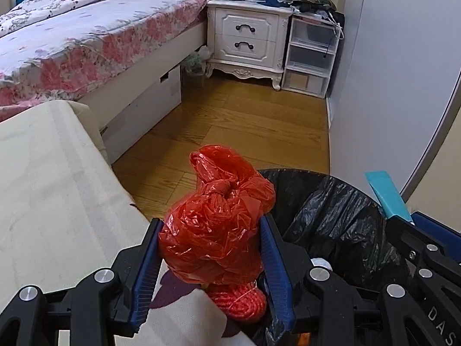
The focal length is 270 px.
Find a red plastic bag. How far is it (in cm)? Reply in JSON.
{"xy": [208, 236], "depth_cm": 10.4}
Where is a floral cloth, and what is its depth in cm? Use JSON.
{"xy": [61, 56], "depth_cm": 64.0}
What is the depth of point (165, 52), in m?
1.233
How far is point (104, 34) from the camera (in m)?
0.791
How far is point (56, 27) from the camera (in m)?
0.842
